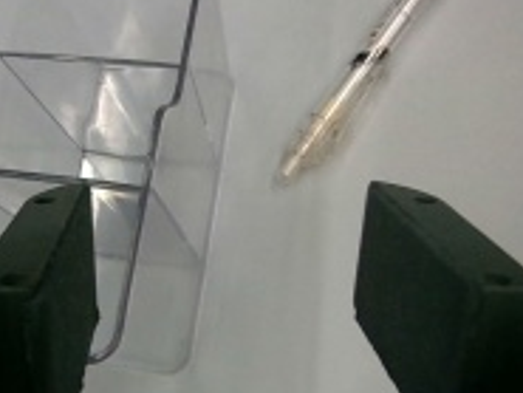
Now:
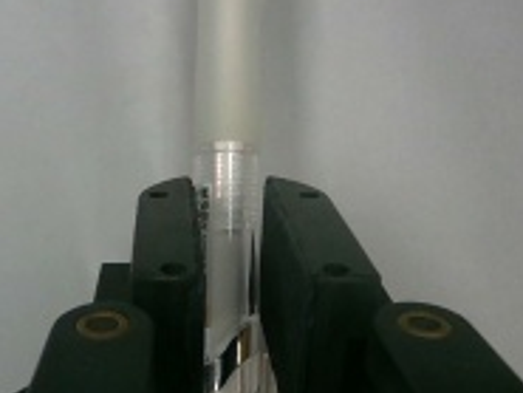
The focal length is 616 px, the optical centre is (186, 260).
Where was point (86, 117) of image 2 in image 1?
out of view
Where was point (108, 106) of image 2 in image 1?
out of view
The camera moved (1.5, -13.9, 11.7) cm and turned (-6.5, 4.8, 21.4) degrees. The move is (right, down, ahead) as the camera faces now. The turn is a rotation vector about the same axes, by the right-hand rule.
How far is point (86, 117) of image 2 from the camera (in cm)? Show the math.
In image 1: out of view, so can't triangulate
Depth ≈ 12.9 cm
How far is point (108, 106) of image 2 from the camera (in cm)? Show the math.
In image 1: out of view, so can't triangulate
Depth ≈ 12.8 cm
